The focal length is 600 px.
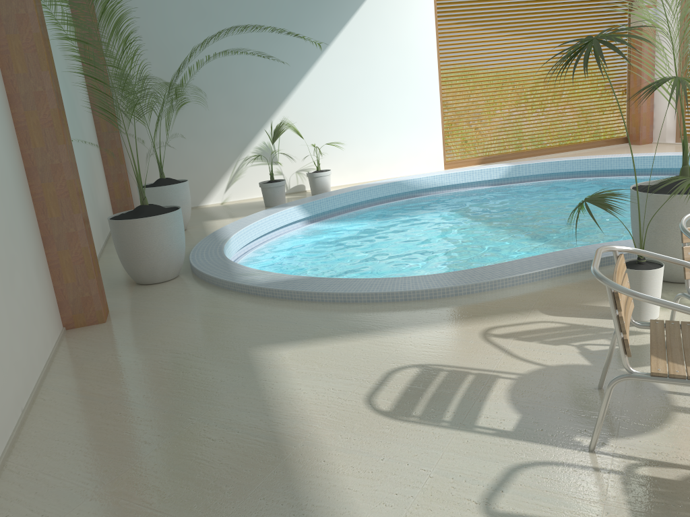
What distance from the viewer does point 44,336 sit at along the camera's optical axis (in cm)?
395

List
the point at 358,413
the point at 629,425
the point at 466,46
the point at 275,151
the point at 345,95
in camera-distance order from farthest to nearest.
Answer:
the point at 466,46 → the point at 345,95 → the point at 275,151 → the point at 358,413 → the point at 629,425

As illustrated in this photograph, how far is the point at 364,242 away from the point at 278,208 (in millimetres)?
1647

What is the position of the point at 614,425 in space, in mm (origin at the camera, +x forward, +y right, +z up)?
(2558, 1152, -717)

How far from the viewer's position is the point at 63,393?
11.3ft

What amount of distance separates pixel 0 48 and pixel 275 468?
3.41 m

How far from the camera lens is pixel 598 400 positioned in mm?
2771

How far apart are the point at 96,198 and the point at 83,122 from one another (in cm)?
102

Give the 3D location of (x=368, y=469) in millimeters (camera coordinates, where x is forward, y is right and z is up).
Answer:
(2442, 98, -863)

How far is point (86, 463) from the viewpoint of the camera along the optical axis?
8.89 feet

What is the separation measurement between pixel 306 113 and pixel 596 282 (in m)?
6.67

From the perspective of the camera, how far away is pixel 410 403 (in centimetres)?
292

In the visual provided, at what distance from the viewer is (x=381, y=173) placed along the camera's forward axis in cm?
1056

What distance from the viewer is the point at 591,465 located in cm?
232

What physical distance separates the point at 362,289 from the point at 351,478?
2.19 m

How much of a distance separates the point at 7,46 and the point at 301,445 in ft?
11.0

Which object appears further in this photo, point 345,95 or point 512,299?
point 345,95

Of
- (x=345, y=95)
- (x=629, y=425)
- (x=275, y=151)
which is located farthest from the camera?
(x=345, y=95)

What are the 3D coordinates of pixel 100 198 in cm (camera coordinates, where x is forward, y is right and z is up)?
(802, -328, 81)

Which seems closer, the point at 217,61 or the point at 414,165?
the point at 217,61

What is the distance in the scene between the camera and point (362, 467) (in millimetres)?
2460

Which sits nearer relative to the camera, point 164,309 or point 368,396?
point 368,396

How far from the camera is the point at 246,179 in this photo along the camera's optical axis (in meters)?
9.92
